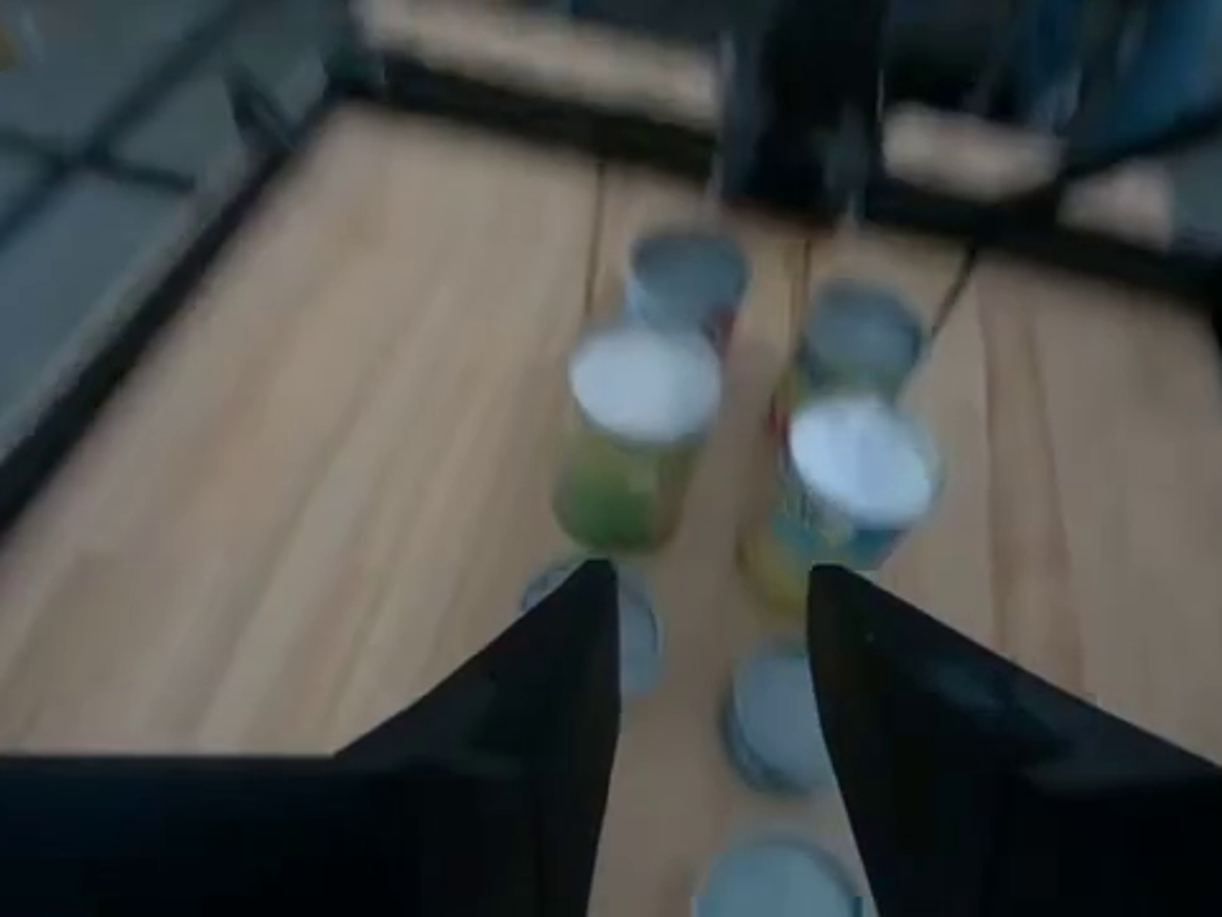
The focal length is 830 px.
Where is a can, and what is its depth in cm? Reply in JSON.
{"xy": [645, 370], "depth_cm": 35.6}
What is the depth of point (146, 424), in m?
0.47
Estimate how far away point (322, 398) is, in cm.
49.3
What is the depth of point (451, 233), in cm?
59.7
